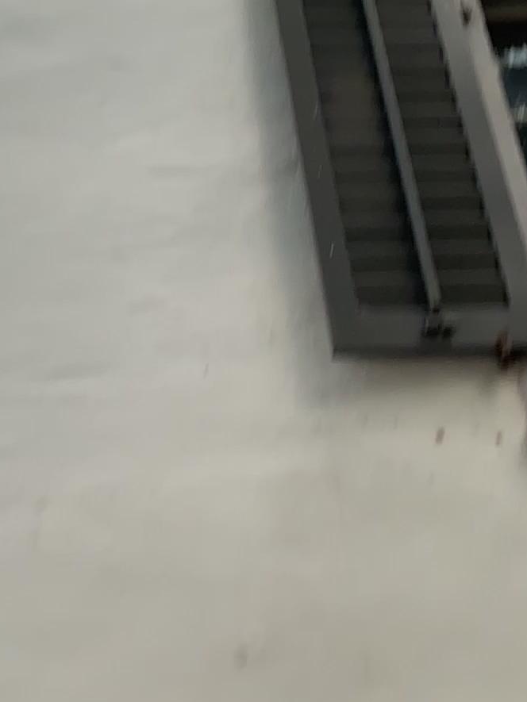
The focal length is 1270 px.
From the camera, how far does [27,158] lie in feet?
11.2

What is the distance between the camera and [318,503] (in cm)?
300

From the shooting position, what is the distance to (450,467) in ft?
10.0

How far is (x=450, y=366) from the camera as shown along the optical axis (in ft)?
10.4

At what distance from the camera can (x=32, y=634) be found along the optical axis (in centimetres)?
283

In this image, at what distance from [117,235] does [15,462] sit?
676mm

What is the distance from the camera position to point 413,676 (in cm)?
284

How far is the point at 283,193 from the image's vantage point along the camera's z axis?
3.41m

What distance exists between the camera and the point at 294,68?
11.7 ft

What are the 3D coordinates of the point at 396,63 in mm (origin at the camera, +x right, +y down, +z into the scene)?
(373, -805, 3545)

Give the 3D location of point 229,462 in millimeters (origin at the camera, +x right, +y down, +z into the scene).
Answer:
(-81, 259, 3034)

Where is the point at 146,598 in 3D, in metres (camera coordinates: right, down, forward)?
(-0.26, 0.55, 2.88)

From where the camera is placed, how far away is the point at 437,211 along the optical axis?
10.9 feet
